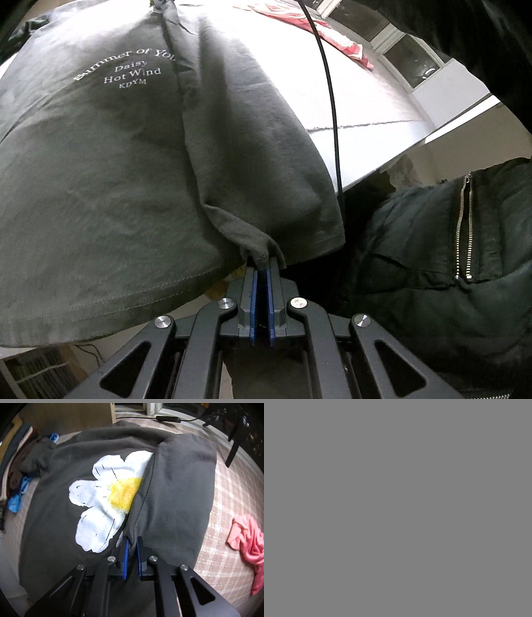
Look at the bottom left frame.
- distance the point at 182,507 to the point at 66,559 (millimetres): 187
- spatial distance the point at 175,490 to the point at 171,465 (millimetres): 39
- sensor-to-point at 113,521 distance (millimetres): 130
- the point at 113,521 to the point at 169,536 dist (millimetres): 72
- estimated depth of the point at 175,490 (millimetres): 125
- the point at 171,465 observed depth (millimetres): 130
